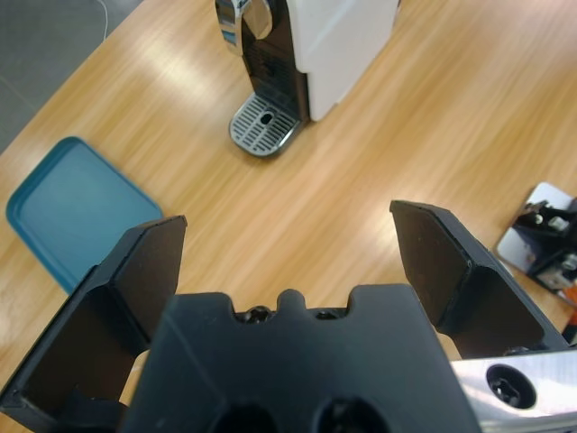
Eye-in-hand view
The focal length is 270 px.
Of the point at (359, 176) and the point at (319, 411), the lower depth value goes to the point at (319, 411).
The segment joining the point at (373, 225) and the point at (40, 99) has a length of two hundred two centimetres.
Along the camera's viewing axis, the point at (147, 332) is nine centimetres out.
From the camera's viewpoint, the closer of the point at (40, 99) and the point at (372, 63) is the point at (372, 63).
